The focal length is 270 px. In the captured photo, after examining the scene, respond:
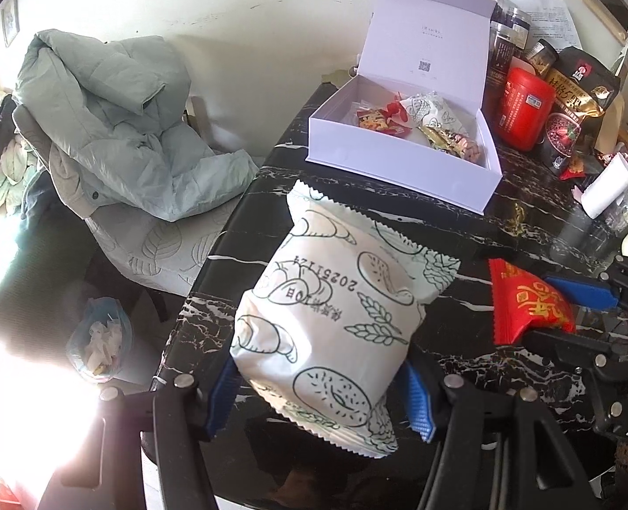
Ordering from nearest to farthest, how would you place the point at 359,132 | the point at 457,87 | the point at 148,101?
the point at 359,132 < the point at 457,87 < the point at 148,101

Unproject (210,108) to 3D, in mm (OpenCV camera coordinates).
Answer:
(-337, -473, 739)

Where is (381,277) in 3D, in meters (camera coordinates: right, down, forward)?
(0.025, 0.008, 0.097)

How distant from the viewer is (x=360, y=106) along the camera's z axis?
1.225 feet

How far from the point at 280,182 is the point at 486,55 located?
443 millimetres

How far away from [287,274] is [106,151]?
581 mm

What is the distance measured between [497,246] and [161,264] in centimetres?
63.6

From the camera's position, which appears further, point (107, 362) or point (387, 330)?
point (107, 362)

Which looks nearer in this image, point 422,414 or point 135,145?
point 422,414

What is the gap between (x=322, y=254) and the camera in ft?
0.317

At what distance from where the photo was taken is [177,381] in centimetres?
7.3

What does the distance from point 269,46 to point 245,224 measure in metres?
0.597

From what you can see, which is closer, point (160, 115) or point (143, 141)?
point (143, 141)

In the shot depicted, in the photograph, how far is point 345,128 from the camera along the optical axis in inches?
10.46

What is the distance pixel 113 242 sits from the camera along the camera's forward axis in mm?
523

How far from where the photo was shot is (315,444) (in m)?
0.148

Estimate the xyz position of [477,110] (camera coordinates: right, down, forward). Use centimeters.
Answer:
(27.6, -24.6, 35.1)

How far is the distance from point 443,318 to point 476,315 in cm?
3.4

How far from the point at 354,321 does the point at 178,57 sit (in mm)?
883

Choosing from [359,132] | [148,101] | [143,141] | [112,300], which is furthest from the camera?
[112,300]

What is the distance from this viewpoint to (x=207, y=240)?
0.601 metres

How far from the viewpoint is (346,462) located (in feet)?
0.458

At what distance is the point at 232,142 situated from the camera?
840mm
